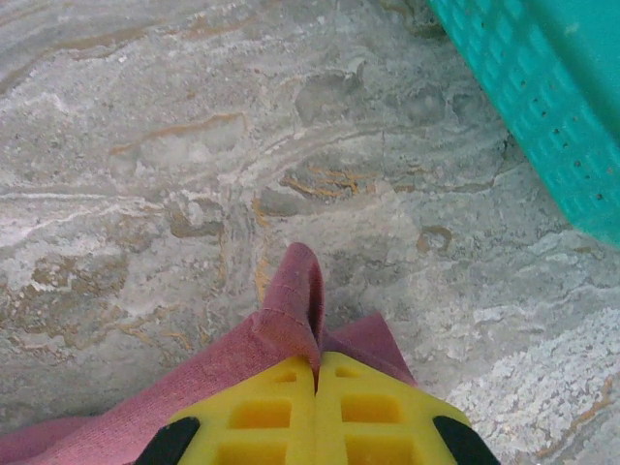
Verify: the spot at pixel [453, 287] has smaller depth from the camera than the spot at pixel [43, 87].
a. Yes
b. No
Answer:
a
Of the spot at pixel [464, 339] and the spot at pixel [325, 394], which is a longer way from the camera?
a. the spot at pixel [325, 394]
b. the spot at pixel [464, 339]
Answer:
b
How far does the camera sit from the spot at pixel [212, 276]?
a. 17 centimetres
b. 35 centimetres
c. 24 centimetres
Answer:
a
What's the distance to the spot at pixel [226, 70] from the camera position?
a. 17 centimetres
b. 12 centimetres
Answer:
a
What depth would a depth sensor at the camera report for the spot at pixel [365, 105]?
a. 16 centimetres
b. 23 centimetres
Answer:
a
